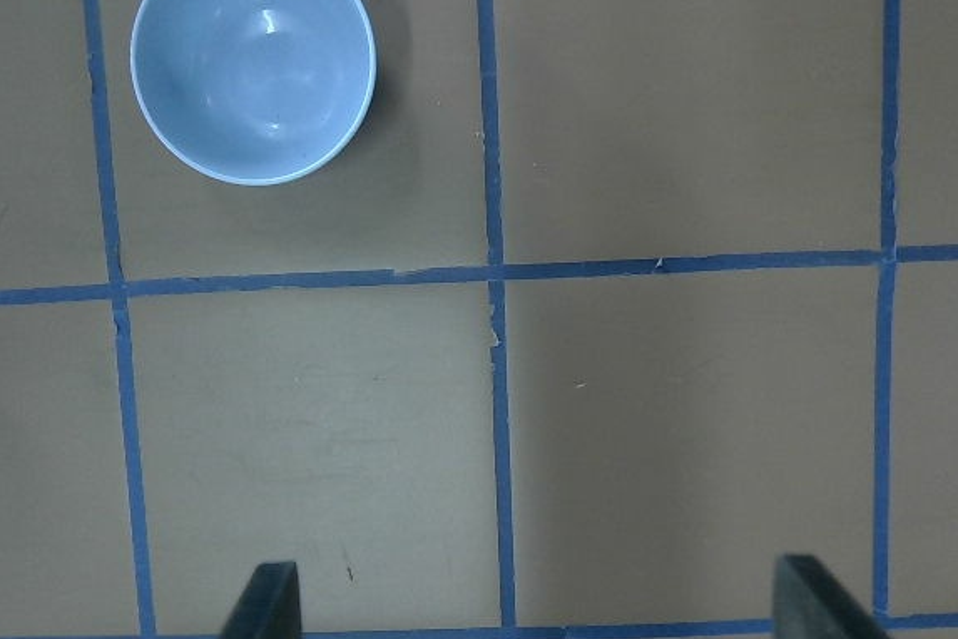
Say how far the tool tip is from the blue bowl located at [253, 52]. It's 0.394 m.
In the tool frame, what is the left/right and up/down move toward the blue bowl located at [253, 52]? It's 0.146 m left and 0.169 m up in the gripper's frame.
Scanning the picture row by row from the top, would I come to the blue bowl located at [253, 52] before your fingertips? Yes.
